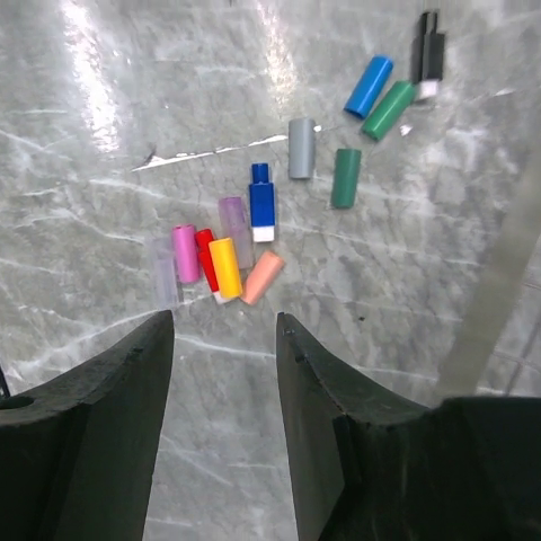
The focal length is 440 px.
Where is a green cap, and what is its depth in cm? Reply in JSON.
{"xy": [401, 95], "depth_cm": 22.4}
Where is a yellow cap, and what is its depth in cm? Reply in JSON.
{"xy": [223, 256], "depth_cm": 23.1}
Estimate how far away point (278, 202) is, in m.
0.245
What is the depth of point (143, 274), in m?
0.252
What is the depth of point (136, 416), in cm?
10.0
